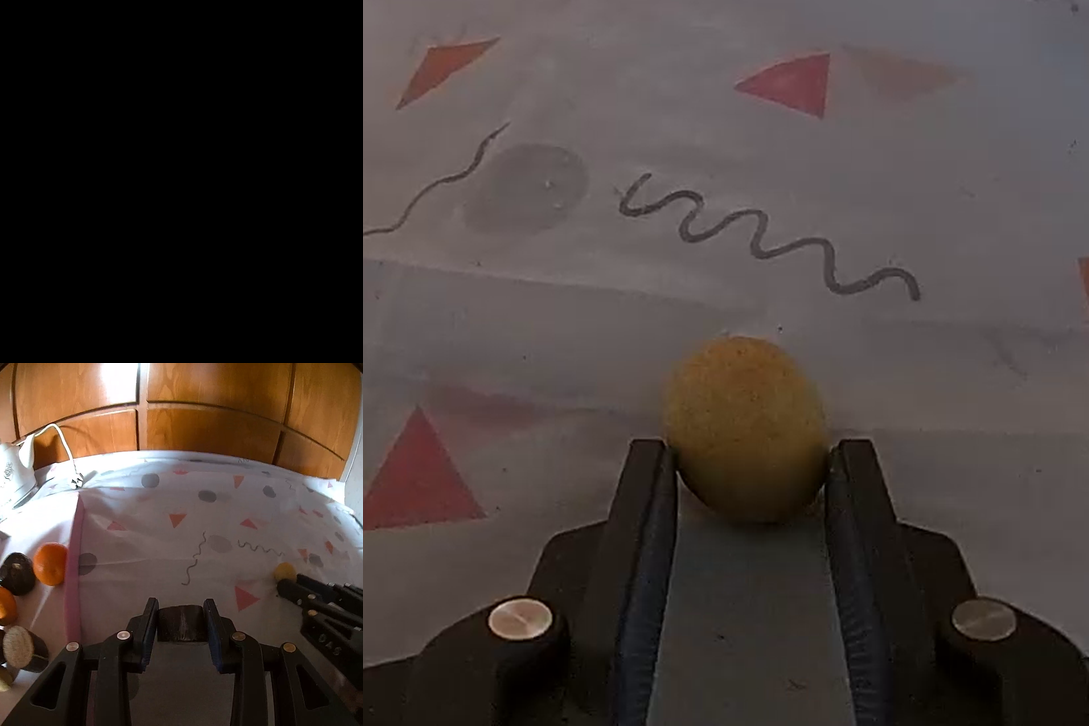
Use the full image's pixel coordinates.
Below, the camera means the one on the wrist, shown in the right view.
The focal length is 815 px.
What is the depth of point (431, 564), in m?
0.120
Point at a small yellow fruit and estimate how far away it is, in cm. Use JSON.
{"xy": [748, 430], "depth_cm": 11.6}
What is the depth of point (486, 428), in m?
0.139
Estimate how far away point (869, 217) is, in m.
0.164
